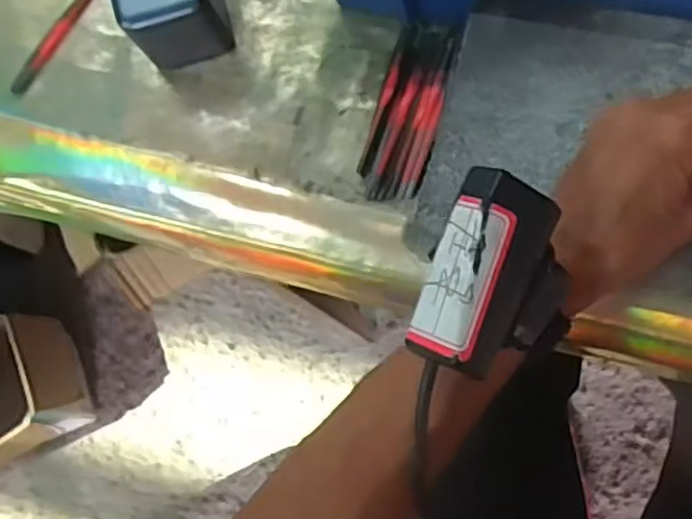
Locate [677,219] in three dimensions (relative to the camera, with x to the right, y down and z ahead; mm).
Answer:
(134, -17, 266)

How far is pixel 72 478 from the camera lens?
3.281ft

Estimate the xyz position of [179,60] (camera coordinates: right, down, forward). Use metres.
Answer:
(-0.097, -0.120, 0.473)

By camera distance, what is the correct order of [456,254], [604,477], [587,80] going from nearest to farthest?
[456,254] → [587,80] → [604,477]

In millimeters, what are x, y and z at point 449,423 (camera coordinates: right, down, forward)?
(42, 66, 273)

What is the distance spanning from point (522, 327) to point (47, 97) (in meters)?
0.380

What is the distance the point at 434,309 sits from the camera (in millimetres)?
245

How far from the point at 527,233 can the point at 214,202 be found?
266mm

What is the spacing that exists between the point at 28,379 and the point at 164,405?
6.71 inches

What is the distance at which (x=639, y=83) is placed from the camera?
36.3cm

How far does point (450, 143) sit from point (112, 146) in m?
0.226

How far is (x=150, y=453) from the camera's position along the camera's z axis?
0.987m

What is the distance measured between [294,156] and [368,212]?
59mm

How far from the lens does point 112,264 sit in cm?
89.3

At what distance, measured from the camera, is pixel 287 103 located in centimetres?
46.5

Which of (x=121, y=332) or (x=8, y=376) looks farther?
(x=121, y=332)

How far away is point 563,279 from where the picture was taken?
0.252 m

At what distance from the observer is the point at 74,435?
100.4 centimetres

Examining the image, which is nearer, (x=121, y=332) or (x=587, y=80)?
(x=587, y=80)

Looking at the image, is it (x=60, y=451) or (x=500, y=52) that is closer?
(x=500, y=52)

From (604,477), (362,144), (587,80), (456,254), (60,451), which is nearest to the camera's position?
(456,254)

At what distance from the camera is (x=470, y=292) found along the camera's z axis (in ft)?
0.769

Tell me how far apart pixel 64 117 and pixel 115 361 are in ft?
1.960
